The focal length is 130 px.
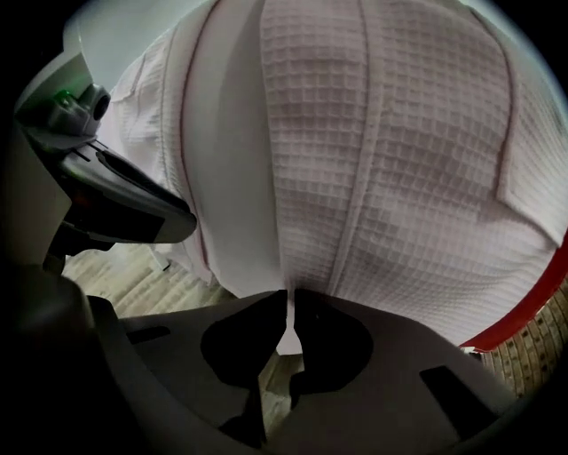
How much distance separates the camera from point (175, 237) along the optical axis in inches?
3.15

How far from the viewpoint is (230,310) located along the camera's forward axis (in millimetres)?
66

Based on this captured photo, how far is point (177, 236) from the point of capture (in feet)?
0.266

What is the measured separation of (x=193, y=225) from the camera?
86 millimetres

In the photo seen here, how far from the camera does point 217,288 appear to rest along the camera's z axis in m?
0.603

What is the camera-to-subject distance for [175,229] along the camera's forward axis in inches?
2.98

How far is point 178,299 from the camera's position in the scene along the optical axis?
48.9cm

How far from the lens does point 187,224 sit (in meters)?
0.081
